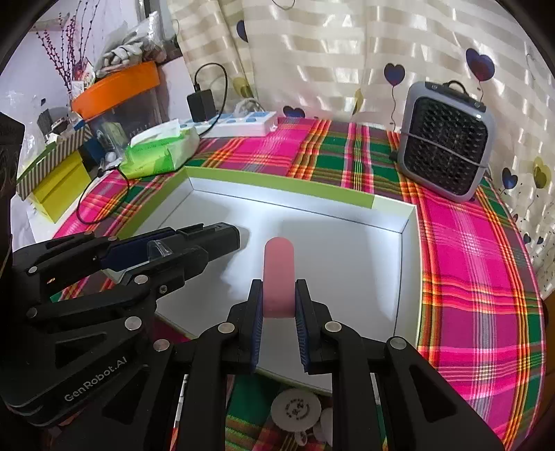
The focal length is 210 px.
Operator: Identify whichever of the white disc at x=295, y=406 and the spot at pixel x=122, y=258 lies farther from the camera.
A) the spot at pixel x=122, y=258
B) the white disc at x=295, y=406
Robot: A
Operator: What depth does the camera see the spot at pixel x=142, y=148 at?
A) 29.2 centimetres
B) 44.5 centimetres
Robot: A
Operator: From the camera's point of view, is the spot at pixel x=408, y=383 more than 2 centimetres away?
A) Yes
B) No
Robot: A
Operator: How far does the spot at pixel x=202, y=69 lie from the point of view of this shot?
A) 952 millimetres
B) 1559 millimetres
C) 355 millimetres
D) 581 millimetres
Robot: C
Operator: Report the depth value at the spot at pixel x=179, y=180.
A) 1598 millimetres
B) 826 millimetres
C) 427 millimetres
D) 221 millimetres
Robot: D
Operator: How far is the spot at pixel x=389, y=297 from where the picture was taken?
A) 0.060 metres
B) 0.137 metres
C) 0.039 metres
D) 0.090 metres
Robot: B
